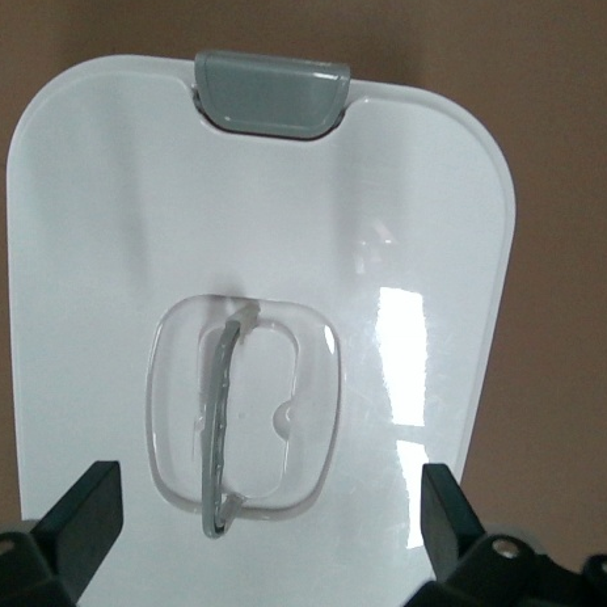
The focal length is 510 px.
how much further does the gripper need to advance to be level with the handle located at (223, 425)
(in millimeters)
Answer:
88
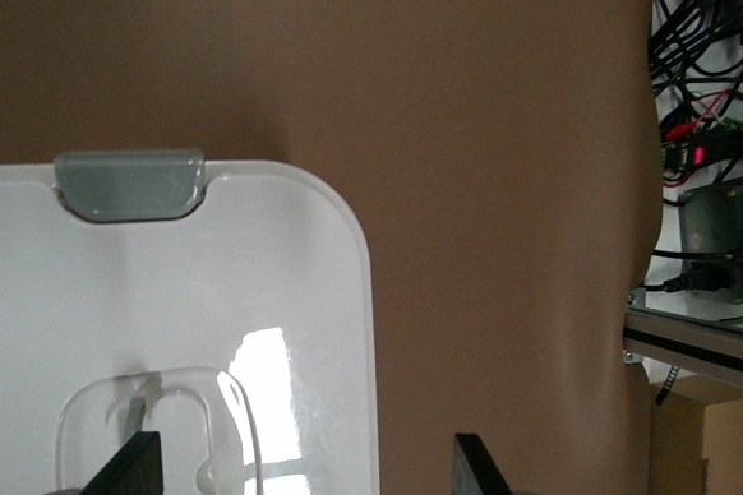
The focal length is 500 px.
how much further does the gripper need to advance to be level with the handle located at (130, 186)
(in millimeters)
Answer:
69
